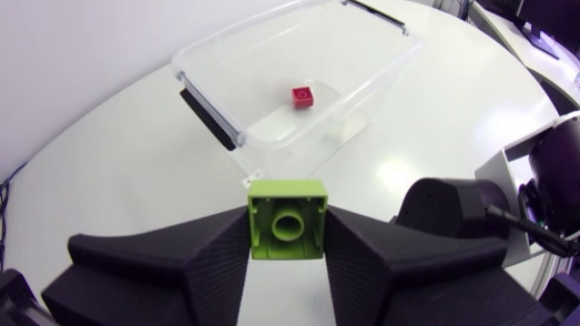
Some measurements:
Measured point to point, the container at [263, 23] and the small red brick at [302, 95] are 15.5 centimeters apart.
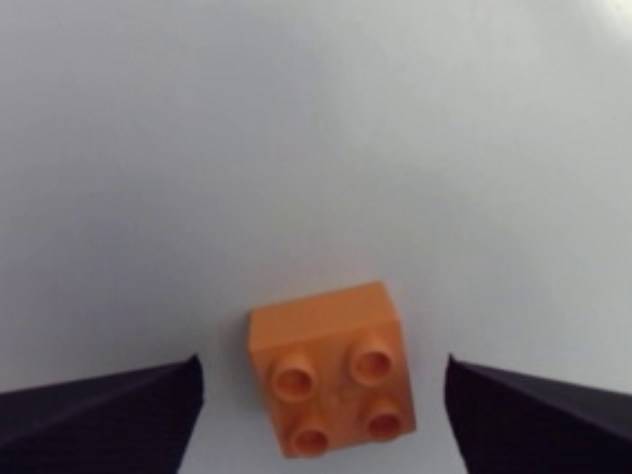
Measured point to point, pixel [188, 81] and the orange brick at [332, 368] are 6.7 centimeters apart.
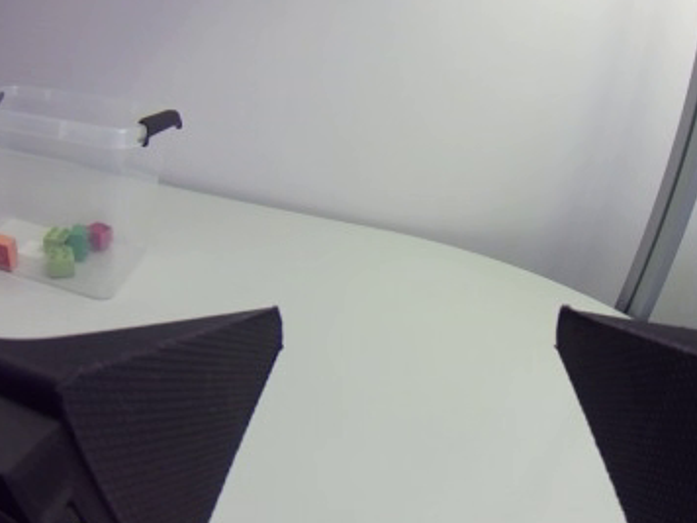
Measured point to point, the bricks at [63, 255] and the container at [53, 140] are 11.9 centimeters apart.
